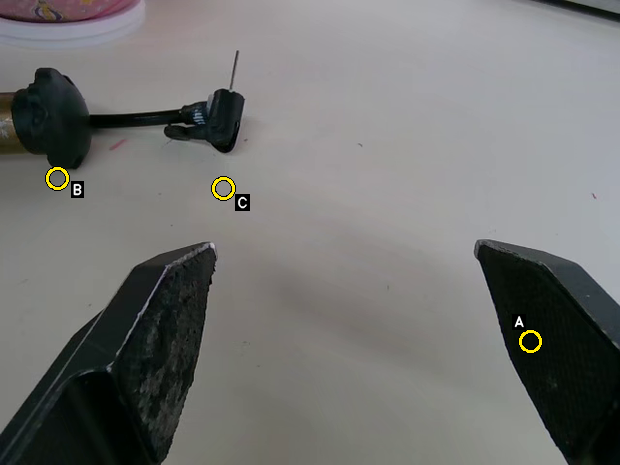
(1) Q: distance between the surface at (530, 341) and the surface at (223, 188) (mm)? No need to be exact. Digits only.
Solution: 150
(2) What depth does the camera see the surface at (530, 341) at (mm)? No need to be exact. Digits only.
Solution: 79
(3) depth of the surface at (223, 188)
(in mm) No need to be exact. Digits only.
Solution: 190
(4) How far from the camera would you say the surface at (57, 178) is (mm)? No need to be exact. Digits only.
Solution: 189
